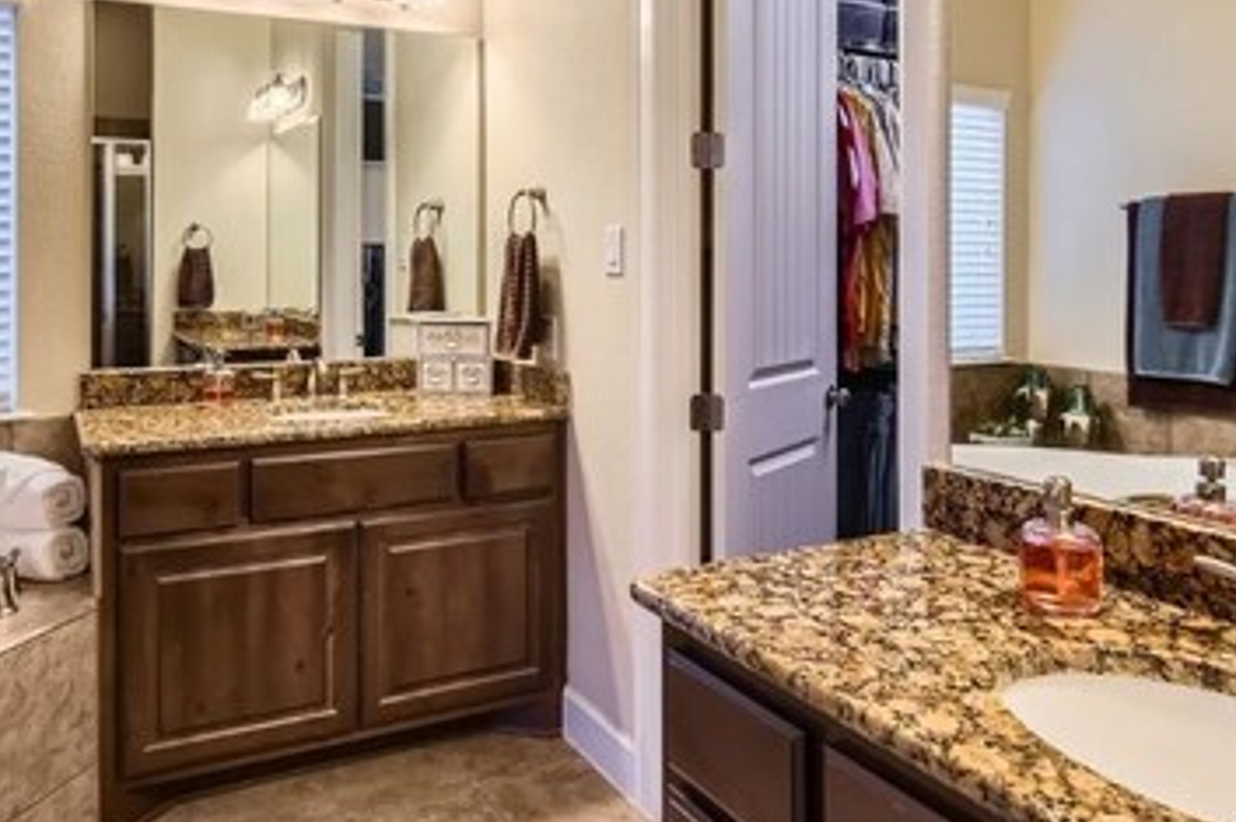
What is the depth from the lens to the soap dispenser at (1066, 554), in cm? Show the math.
Edge pixels: (1061, 476), (1061, 616)
Physical size across the view ~ 16.5 cm
Size in pixels = 616 - 476 = 140 px
Focal length ~ 1020 px
Depth = focal length * physical size / size in pixels = 1020 * 16.5 / 140 = 120.2 cm
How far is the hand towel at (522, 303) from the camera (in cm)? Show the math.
Edge pixels: (529, 230), (517, 359)
Physical size across the view ~ 35.1 cm
Size in pixels = sqrt((529 - 517)**2 + (359 - 230)**2) = 130 px
Depth = focal length * physical size / size in pixels = 1020 * 35.1 / 130 = 275.4 cm
